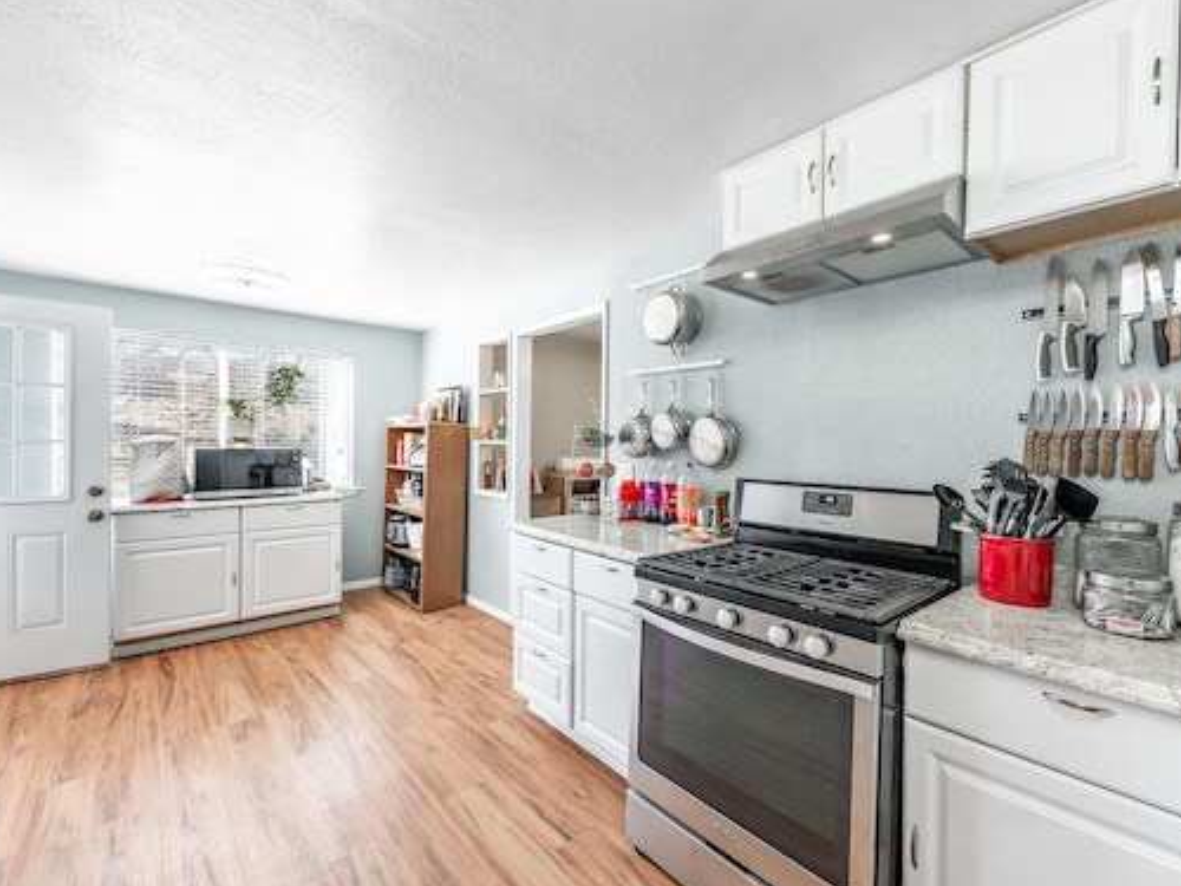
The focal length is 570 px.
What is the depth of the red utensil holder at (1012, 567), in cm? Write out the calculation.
Edge pixels: (978, 570), (1054, 570)
Real size ~ 18.8 cm
Size in the image = 1054 - 978 = 76 px
Depth = focal length * real size / size in the image = 570 * 18.8 / 76 = 141.0 cm
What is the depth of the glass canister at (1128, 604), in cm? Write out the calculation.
Edge pixels: (1079, 604), (1174, 604)
Real size ~ 20.1 cm
Size in the image = 1174 - 1079 = 95 px
Depth = focal length * real size / size in the image = 570 * 20.1 / 95 = 120.6 cm
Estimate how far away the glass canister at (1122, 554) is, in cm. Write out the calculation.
Edge pixels: (1081, 525), (1081, 607)
Real size ~ 20.3 cm
Size in the image = 607 - 525 = 82 px
Depth = focal length * real size / size in the image = 570 * 20.3 / 82 = 141.1 cm
